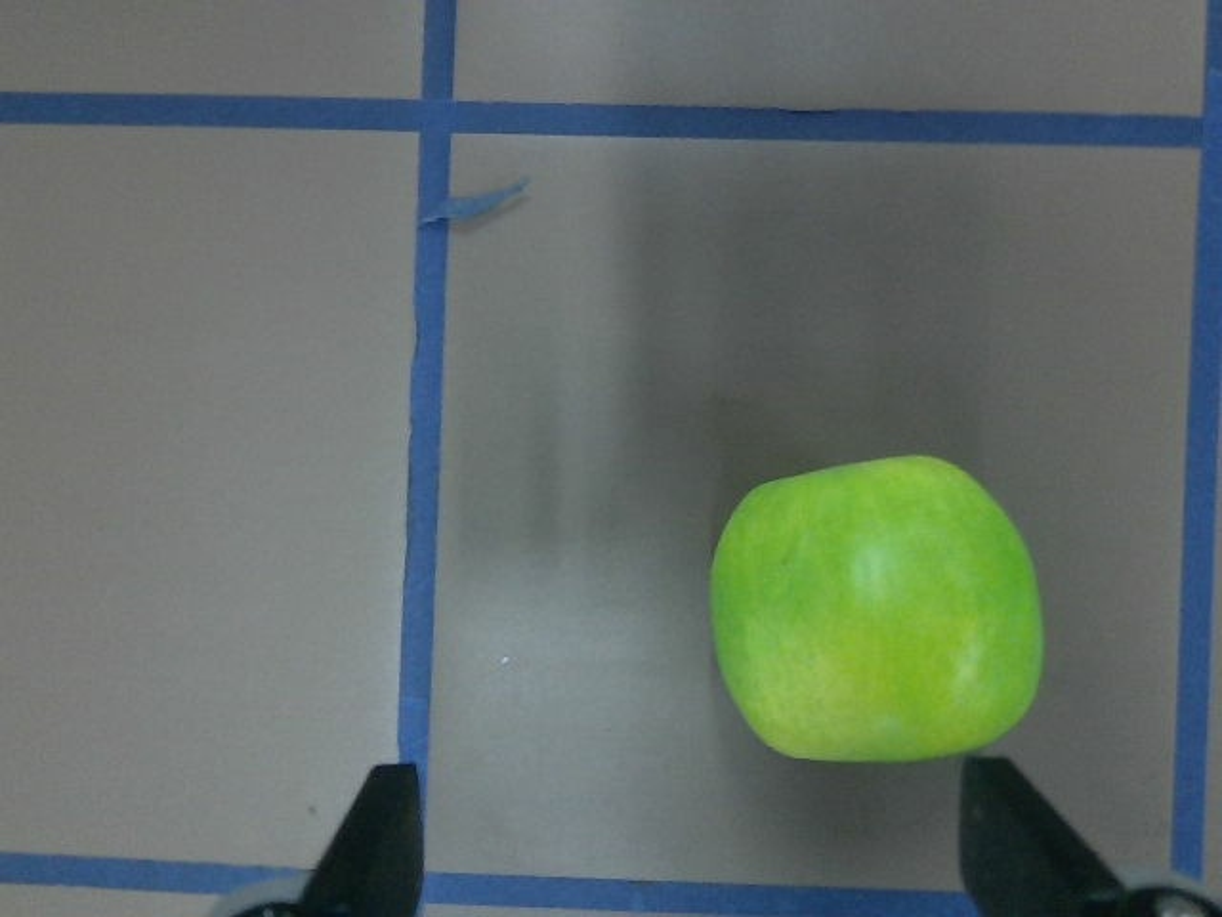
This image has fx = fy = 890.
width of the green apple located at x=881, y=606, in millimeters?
78
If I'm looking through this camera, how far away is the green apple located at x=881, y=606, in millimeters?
197
